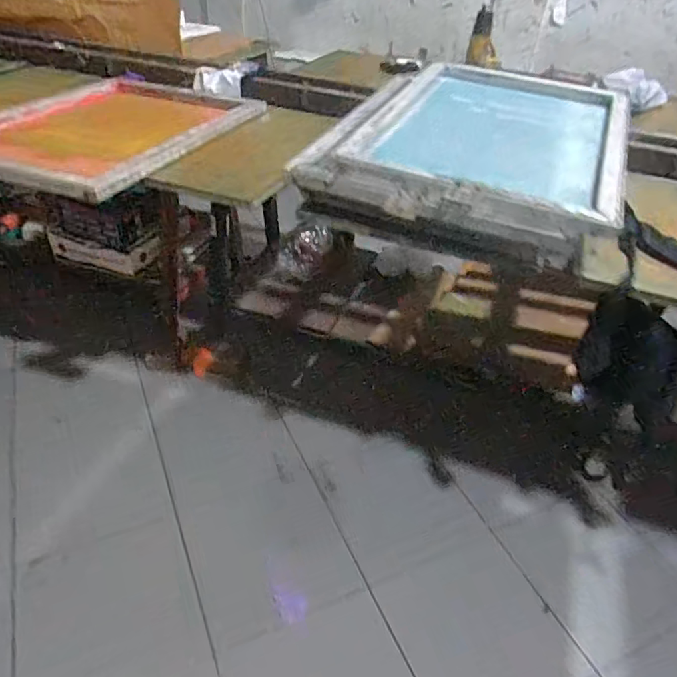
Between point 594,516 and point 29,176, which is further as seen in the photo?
point 594,516

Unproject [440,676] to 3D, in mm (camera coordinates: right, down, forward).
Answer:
(277, 923, 1447)

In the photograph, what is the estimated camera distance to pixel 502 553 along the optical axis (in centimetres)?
153.4

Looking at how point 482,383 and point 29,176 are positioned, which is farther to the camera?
point 482,383

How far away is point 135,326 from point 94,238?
0.368 m

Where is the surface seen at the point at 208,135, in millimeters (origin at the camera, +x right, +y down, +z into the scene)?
(-300, -467, 1221)

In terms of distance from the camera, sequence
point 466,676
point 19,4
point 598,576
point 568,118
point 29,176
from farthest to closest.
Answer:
point 19,4 → point 598,576 → point 466,676 → point 568,118 → point 29,176

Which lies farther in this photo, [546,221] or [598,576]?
[598,576]

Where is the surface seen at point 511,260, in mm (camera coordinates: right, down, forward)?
(270, -122, 828)

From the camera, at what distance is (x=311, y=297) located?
6.715 ft

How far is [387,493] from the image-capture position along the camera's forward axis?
1.775 meters

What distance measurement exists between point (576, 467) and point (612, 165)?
41.39 inches

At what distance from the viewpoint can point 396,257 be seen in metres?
1.933

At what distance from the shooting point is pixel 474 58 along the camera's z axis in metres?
1.964

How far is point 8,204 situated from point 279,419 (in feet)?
4.689

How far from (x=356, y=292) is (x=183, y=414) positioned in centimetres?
76.9

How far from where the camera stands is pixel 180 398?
1.947 m

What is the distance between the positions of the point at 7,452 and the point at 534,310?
1657mm

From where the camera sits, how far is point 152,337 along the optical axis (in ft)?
6.902

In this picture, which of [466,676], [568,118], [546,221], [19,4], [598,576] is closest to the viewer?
[546,221]

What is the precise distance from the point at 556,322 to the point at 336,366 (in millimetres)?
786

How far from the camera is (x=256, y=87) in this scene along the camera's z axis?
5.101 ft

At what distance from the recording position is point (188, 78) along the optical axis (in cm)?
162.3
